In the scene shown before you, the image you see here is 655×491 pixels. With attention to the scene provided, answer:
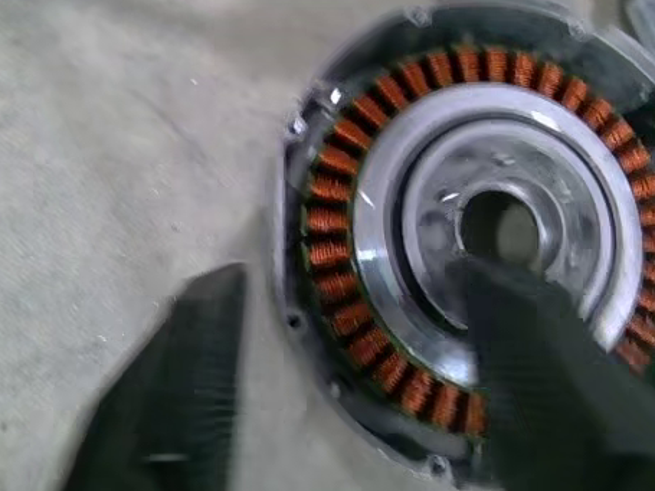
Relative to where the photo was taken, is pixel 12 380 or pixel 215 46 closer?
pixel 12 380

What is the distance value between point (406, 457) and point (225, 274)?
0.150 ft

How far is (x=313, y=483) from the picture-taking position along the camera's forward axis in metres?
0.119

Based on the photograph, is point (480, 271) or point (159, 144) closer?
point (480, 271)

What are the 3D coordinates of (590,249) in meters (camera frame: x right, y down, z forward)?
(0.053, 0.001, 0.116)

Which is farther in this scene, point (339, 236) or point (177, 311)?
point (339, 236)

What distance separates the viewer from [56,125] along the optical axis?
117 millimetres

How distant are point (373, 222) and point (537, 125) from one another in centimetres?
4.1

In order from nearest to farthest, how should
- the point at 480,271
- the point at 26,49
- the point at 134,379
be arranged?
the point at 134,379, the point at 480,271, the point at 26,49

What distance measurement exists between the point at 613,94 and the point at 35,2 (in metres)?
0.130

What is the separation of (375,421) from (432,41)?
0.078 m

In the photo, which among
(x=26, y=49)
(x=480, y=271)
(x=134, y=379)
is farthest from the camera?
(x=26, y=49)

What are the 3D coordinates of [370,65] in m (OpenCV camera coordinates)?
(0.009, -0.037, 0.116)

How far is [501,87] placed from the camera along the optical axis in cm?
11.5

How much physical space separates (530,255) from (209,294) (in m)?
0.066

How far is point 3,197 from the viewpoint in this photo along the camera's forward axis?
0.366ft

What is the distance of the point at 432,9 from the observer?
117 millimetres

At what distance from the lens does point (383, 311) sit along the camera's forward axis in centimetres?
10.7

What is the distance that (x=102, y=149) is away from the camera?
118mm

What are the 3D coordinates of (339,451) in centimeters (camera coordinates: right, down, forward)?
(0.2, 4.3, 12.1)

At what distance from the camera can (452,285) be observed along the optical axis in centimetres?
10.9

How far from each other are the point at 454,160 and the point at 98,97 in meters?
0.077

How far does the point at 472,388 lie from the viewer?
107mm
